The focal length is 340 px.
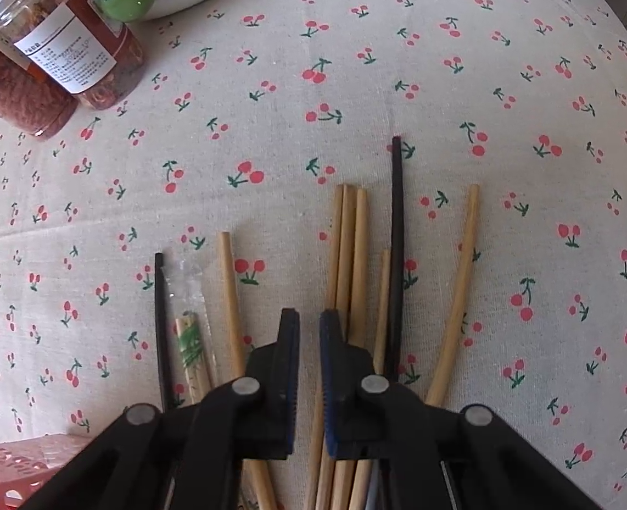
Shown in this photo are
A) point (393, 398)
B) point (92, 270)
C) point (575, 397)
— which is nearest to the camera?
point (393, 398)

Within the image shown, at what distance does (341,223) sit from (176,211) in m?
0.080

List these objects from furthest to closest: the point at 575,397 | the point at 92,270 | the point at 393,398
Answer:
the point at 92,270 > the point at 575,397 > the point at 393,398

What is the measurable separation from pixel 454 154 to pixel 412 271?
0.187 ft

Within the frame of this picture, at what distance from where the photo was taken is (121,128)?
6.68 inches

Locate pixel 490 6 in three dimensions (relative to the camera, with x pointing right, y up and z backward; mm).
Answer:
(115, 155, -150)

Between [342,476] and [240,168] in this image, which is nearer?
[342,476]

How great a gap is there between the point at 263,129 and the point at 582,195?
16.2 cm

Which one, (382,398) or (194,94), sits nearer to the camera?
(382,398)

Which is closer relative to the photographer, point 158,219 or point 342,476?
point 342,476

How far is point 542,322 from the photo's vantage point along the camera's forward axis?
4.70 inches

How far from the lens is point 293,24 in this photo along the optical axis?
0.165 meters

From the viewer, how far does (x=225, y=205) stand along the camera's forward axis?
0.493 feet

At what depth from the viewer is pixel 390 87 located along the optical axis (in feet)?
0.489

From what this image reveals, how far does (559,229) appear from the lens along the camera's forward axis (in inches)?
4.91

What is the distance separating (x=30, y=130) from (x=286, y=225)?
0.209 metres

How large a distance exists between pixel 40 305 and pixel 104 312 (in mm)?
61

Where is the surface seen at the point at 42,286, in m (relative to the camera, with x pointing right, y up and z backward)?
(-0.168, -0.022, -0.160)

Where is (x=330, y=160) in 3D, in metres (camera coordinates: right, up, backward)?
(0.008, 0.042, -0.147)

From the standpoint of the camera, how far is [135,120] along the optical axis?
16.9 centimetres

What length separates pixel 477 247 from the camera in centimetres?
13.1

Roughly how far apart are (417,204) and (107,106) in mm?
196

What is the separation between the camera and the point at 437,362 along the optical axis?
0.405 feet
